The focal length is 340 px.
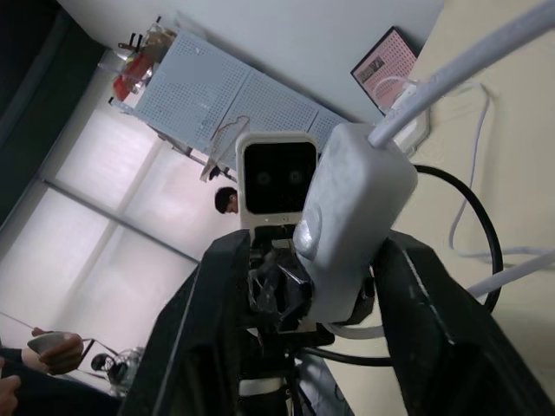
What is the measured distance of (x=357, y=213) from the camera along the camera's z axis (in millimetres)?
74

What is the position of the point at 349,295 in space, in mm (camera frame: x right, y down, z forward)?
(20, 23, 91)

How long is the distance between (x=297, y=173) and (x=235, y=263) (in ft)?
0.374

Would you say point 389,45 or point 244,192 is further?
point 389,45

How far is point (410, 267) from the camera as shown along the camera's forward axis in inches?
3.00

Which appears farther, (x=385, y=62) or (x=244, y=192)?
(x=385, y=62)

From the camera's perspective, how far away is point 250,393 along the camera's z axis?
24.3 centimetres

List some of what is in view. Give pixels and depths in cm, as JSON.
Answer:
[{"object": "switch", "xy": [351, 225], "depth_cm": 7.6}]

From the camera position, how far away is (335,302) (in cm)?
9.2

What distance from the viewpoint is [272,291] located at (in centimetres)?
9.7

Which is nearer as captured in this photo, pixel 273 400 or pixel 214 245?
pixel 214 245

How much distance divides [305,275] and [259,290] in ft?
0.083

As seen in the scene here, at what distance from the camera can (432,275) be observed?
73 millimetres

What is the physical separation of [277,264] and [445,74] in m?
0.061

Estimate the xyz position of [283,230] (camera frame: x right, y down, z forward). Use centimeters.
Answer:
(0.5, 1.3, 19.0)

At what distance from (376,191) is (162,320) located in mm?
51

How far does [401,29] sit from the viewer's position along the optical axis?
38.62 inches

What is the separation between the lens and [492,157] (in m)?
0.353
